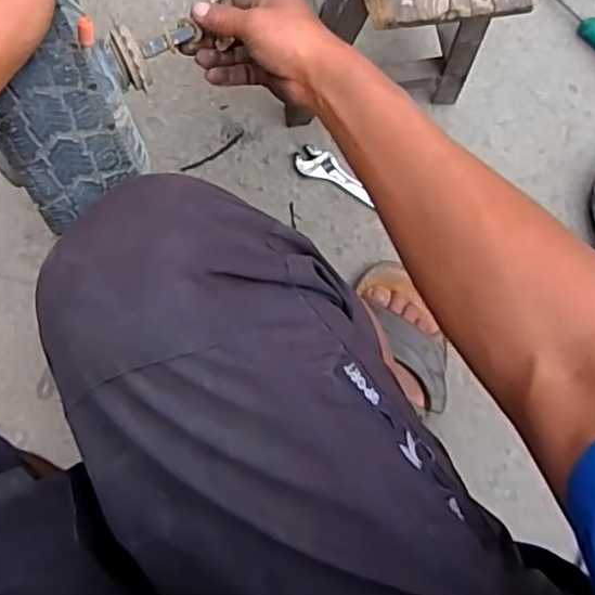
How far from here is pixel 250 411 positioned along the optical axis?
0.29 meters

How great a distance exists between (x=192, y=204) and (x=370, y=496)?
0.15m

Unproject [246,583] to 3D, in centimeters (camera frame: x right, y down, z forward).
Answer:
(-2.8, 12.3, 32.8)

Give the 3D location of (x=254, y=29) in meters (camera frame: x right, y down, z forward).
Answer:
(-0.032, -0.199, 0.447)

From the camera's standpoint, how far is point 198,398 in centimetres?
28.0

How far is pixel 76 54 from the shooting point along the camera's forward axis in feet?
1.02

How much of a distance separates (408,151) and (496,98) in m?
0.34

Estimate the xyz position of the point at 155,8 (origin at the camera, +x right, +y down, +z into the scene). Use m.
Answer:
(-0.154, -0.314, 0.636)

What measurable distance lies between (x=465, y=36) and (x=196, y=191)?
370 millimetres

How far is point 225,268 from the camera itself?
0.28 metres

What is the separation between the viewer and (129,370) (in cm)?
27.1

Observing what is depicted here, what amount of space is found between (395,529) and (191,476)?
96mm

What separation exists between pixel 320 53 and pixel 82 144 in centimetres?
19.9

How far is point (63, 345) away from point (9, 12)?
0.15 m

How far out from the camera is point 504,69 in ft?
2.29

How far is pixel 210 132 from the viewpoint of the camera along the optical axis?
656 millimetres

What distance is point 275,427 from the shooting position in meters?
0.30

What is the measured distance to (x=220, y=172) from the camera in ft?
2.17
